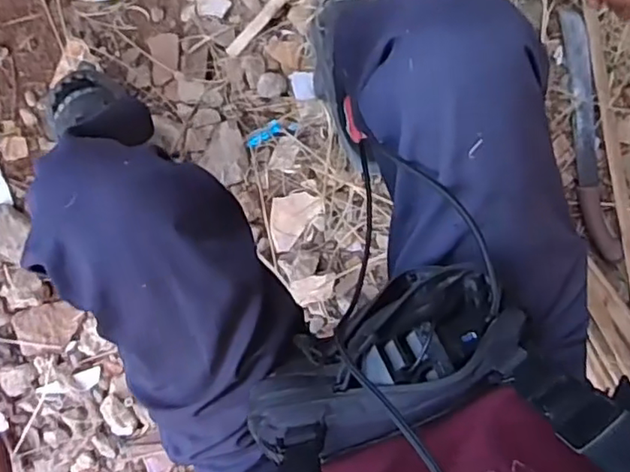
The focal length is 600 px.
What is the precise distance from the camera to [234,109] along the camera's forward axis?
98.9cm

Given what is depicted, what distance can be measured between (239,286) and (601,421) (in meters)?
0.28

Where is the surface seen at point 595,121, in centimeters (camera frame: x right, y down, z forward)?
(46.6, -18.9, 97.6)

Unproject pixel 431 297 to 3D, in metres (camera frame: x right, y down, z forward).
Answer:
(0.095, 0.050, 0.480)

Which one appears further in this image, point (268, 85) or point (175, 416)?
point (268, 85)

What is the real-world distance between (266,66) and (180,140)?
0.18 meters

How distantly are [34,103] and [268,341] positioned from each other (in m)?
0.70

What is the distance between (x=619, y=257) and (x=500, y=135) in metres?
0.65

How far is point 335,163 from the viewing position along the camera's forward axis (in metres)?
0.99

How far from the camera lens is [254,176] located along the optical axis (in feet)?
3.27

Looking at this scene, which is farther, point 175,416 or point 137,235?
point 175,416

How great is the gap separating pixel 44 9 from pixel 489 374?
0.93 meters

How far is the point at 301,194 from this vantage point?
99.2cm

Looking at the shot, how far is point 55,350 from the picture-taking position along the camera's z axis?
1012mm

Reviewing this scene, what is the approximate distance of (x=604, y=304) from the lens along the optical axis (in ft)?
3.13

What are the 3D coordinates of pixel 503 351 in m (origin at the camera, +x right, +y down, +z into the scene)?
(0.138, 0.085, 0.427)

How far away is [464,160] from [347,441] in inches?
9.04

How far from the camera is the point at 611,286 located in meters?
0.98

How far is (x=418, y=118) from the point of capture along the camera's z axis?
464mm

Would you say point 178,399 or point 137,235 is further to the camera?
point 178,399

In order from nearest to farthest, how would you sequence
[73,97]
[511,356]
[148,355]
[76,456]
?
[511,356] → [148,355] → [73,97] → [76,456]

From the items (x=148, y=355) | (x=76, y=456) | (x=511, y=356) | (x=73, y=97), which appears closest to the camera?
(x=511, y=356)

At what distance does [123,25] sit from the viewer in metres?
1.00
